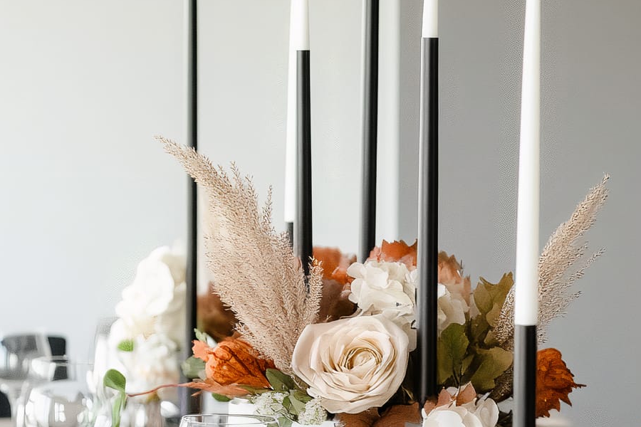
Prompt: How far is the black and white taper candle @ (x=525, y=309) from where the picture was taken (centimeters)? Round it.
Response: Approx. 120 centimeters.

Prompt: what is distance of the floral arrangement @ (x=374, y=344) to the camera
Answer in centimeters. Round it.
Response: Approx. 139 centimeters.

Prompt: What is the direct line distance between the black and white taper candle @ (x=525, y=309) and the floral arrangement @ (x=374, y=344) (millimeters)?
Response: Approx. 211 millimeters.

